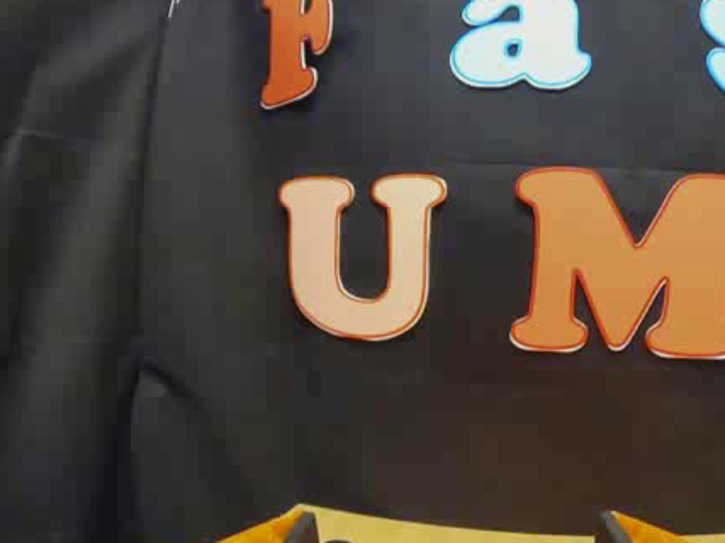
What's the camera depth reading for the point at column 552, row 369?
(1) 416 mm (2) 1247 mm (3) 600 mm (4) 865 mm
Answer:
4
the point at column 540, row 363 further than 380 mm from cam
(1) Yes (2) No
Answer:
1
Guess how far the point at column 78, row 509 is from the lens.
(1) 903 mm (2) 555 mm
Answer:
1
